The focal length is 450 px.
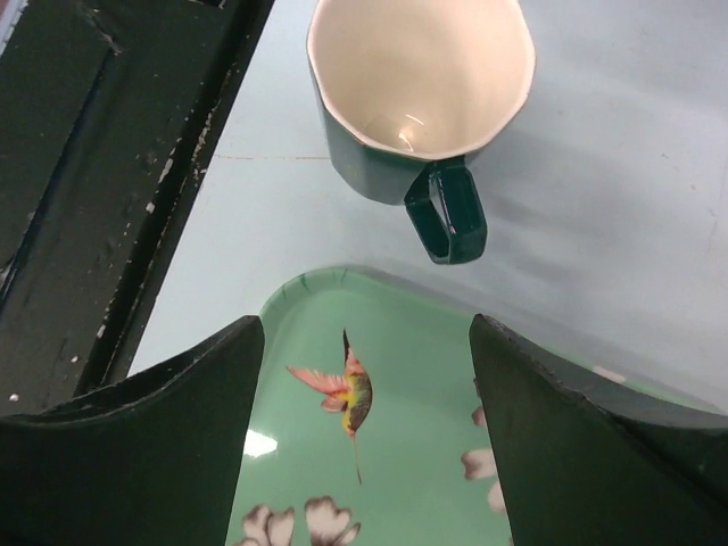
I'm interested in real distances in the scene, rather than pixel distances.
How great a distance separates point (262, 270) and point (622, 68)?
26.6 cm

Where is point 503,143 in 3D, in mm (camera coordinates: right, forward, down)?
(84, 278, -83)

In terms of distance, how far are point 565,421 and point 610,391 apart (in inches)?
0.47

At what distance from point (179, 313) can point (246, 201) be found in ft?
0.251

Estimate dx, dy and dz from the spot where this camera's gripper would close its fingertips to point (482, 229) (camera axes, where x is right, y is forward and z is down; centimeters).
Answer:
(4.5, 2.3, -3.5)

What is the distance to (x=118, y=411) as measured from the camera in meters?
0.072

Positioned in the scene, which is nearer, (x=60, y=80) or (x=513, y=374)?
(x=513, y=374)

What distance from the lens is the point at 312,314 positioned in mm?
258

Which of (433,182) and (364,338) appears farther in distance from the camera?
(364,338)

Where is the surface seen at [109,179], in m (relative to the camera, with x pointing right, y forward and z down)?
(-0.154, 0.262, -0.057)

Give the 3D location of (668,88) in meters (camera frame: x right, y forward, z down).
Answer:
(0.196, 0.287, -0.123)

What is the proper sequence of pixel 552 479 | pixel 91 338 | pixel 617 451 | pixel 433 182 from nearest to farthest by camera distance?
pixel 617 451 < pixel 552 479 < pixel 433 182 < pixel 91 338

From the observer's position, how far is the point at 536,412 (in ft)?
0.305

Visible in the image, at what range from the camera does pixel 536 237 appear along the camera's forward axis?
27.2cm

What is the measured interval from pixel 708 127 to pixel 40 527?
37.1cm

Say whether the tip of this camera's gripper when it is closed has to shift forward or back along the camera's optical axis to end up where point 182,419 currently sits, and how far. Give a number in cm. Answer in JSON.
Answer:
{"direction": "back", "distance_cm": 6.3}

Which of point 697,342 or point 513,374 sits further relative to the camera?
point 697,342

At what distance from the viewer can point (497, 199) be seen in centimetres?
27.4

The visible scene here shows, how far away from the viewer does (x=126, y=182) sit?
10.34 inches

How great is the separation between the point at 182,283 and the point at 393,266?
0.408 feet

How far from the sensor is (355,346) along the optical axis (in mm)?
257

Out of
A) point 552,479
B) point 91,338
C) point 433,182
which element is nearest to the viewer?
point 552,479

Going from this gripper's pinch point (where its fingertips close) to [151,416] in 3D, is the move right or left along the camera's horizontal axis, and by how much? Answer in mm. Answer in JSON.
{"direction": "left", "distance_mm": 35}

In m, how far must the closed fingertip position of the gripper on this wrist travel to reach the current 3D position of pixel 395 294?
0.102

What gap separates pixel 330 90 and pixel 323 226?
104mm

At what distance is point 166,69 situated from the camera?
0.271 metres

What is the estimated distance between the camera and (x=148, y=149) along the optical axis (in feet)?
0.872
